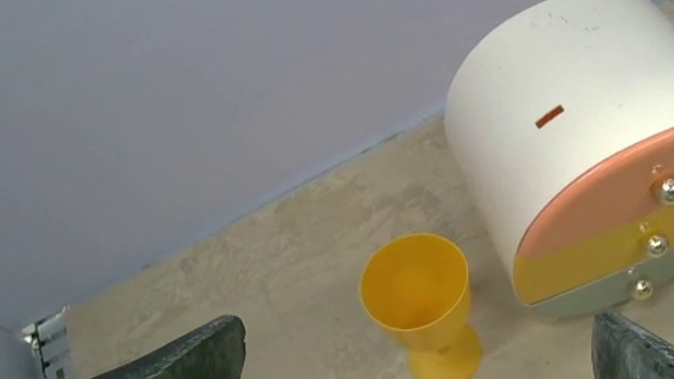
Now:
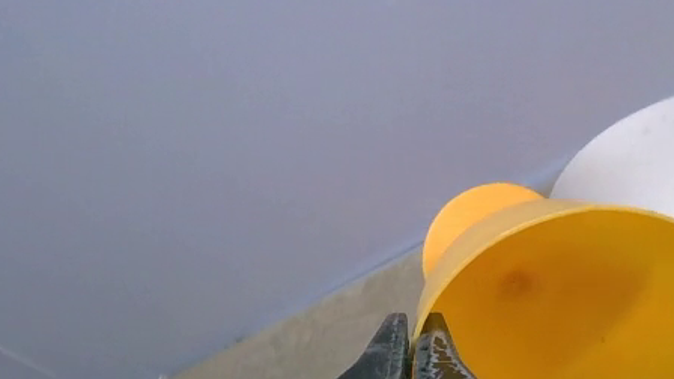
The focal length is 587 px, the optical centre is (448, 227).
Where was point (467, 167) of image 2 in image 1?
[375, 87]
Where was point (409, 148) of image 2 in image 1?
[315, 63]
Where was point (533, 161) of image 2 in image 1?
[442, 84]
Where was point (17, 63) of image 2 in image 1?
out of view
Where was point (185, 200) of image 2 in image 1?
[76, 109]
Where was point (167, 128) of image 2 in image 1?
[49, 26]
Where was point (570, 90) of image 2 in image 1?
[476, 11]
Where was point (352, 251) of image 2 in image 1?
[262, 173]
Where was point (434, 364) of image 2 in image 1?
on the gripper
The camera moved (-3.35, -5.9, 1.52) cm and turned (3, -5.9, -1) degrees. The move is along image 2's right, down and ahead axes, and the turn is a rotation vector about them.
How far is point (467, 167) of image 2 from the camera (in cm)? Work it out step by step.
In image 1: (375, 87)
Lens distortion: small
With the camera's turn undone = (375, 87) rotated by (-3, 5.9, 1) degrees = (438, 119)
Shift in y = 119 - 167 = -48 px
Pixels from centre = 119 - 227 = -108 px
Depth = (focal length * move down - pixels from centre * move ahead) / shift = (587 * (-5.9) - (-108) * 1.52) / (-48) = (-3463.3 - (-164.16)) / (-48) = -3299.14 / (-48) = 68.7 cm
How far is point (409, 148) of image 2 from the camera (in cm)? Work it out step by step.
In image 1: (315, 63)
Lens distortion: small
With the camera's turn undone = (315, 63) rotated by (-3, 5.9, 1) degrees = (381, 97)
Shift in y = 97 - 148 = -51 px
Pixels from centre = 97 - 227 = -130 px
Depth = (focal length * move down - pixels from centre * move ahead) / shift = (587 * (-5.9) - (-130) * 1.52) / (-51) = (-3463.3 - (-197.6)) / (-51) = -3265.7 / (-51) = 64.0 cm
